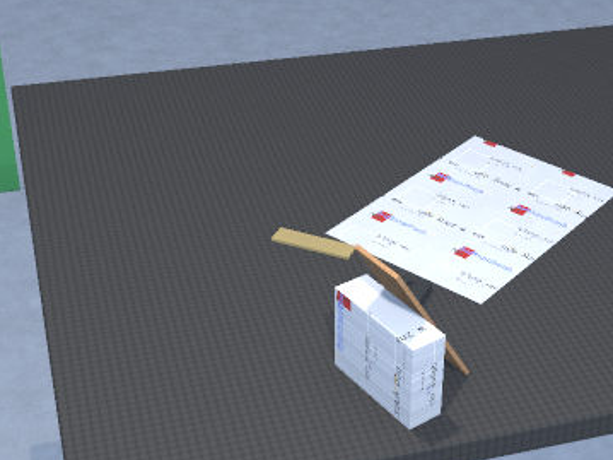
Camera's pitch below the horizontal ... 33 degrees
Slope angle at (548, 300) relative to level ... 0 degrees
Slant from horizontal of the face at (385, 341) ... 89 degrees
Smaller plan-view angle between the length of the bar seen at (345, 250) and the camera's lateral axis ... 25 degrees
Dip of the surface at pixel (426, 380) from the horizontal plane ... 90 degrees
